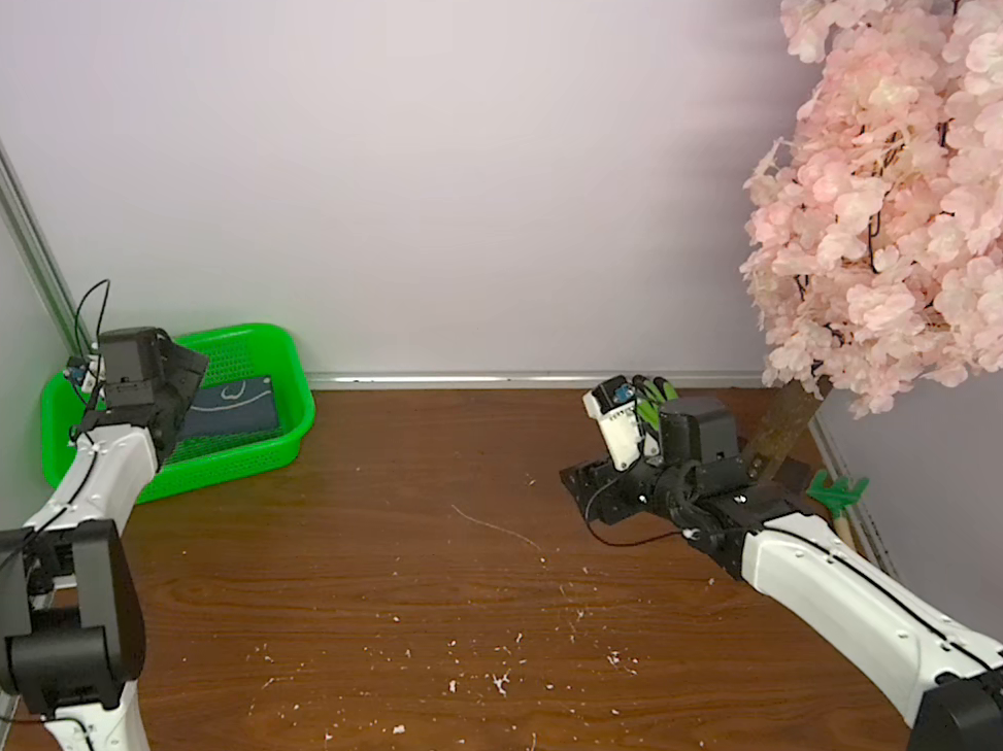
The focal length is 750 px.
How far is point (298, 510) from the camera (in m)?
1.105
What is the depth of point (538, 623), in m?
0.953
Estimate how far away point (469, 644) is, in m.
0.940
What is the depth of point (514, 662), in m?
0.924
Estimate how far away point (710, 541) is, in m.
0.624
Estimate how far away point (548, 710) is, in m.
0.887
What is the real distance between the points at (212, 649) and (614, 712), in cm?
49.9
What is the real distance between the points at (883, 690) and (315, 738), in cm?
59.1
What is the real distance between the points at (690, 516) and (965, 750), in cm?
25.9
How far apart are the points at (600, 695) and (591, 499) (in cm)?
26.9
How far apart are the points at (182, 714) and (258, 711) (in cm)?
9.0
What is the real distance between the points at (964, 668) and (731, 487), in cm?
24.1
